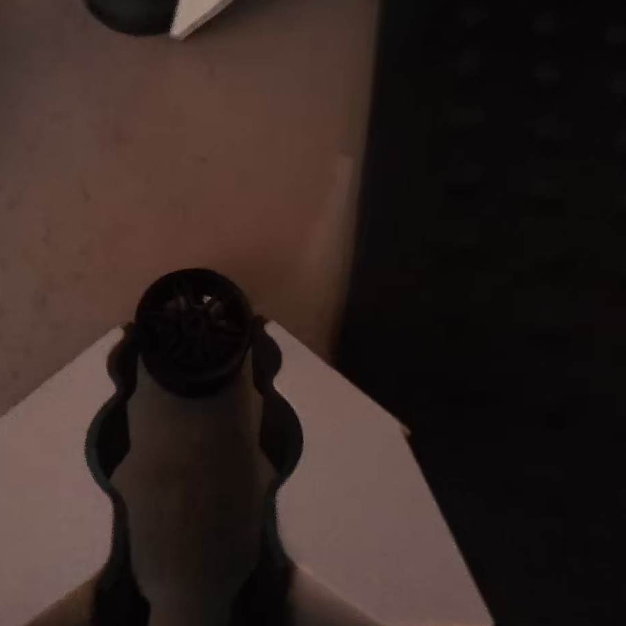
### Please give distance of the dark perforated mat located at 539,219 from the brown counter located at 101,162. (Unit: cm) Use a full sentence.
Between the dark perforated mat located at 539,219 and the brown counter located at 101,162, the distance is 13.5 cm.

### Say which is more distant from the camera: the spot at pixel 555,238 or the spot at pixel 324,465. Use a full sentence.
Between the spot at pixel 324,465 and the spot at pixel 555,238, the one that lies farther from the camera is the spot at pixel 555,238.

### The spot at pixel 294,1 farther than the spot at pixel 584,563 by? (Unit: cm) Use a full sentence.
The spot at pixel 294,1 is farther from the camera than the spot at pixel 584,563 by 8.5 cm.

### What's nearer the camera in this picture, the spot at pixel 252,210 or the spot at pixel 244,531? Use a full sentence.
In the comparison between the spot at pixel 252,210 and the spot at pixel 244,531, the closer to the camera is the spot at pixel 244,531.

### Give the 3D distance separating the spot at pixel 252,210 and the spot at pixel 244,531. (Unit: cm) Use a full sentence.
The 3D distance between the spot at pixel 252,210 and the spot at pixel 244,531 comes to 10.1 cm.

